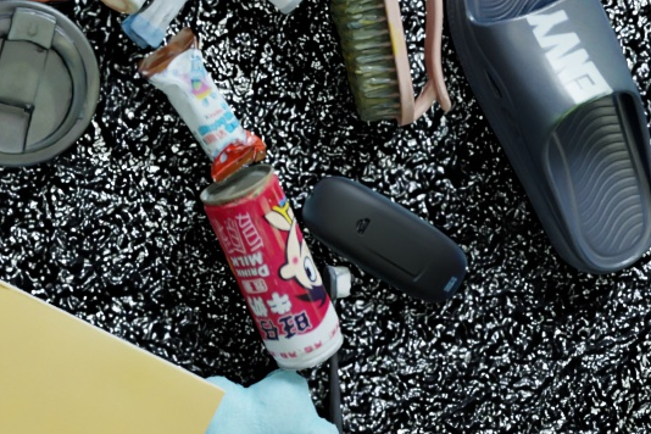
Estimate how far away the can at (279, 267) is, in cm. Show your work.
Edges: (232, 174), (318, 366)
Real span ≈ 14.2 cm
Span in pixels = sqrt((318 - 232)^2 + (366 - 174)^2) = 210 px
Focal length ≈ 1120 px
Distance from the camera = focal length * real span / span in pixels = 1120 * 14.2 / 210 = 75.7 cm
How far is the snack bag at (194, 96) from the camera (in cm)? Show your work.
Edges: (161, 46), (243, 168)
Real span ≈ 9.8 cm
Span in pixels = sqrt((243 - 161)^2 + (168 - 46)^2) = 147 px
Distance from the camera = focal length * real span / span in pixels = 1120 * 9.8 / 147 = 74.7 cm
